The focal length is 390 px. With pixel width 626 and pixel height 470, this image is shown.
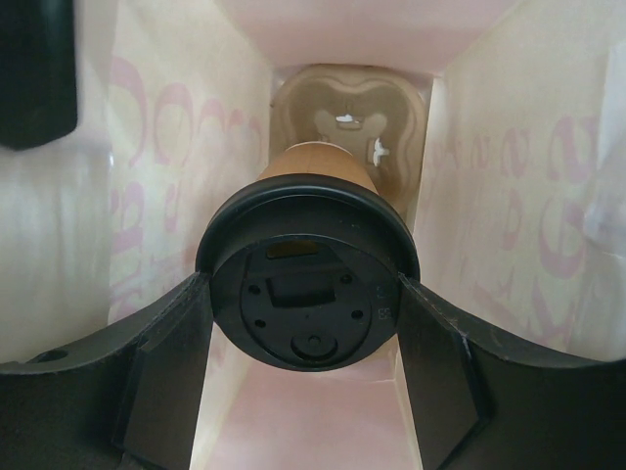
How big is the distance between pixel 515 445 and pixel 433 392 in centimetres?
3.7

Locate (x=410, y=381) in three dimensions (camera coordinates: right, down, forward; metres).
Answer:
(0.032, 0.048, 0.126)

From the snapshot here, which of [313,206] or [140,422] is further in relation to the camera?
[313,206]

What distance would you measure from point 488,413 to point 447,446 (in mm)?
27

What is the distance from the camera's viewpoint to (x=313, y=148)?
0.687 ft

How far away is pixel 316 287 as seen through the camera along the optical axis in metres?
0.14

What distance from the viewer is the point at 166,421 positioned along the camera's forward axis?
96mm

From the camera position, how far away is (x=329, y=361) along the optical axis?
15.8 centimetres

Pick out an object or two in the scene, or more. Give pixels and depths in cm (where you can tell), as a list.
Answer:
- black lid [306, 314]: 14.6 cm
- pulp carrier [348, 117]

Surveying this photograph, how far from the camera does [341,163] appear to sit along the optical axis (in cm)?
18.8

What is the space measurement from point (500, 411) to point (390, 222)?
0.261ft

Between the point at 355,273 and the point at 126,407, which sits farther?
the point at 355,273

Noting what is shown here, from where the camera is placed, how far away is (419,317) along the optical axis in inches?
4.59

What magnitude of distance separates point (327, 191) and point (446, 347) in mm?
66

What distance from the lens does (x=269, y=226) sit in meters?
0.13

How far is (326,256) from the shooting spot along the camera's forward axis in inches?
5.21

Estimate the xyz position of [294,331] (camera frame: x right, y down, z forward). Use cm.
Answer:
(-0.7, 3.7, 15.1)
